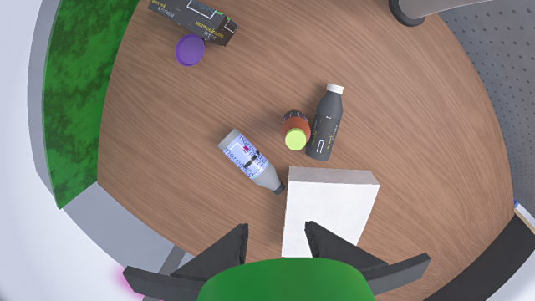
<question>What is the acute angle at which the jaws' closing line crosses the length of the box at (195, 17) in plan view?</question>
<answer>37 deg</answer>
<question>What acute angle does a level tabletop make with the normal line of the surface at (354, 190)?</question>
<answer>90 deg</answer>
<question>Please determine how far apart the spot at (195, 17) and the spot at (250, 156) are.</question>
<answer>27.5 centimetres</answer>
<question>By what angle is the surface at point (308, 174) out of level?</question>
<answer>90 deg</answer>
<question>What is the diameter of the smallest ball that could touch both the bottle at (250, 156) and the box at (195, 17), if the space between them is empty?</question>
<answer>16.5 centimetres</answer>
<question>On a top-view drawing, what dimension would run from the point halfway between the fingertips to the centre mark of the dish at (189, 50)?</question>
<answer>24.7 centimetres</answer>
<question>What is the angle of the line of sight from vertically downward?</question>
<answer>23 deg</answer>
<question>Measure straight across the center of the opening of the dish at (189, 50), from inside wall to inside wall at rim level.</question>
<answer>6.9 centimetres</answer>
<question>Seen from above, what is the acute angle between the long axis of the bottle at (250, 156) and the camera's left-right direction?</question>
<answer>46 deg</answer>
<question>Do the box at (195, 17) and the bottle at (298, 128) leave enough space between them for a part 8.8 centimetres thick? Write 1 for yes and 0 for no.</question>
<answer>1</answer>
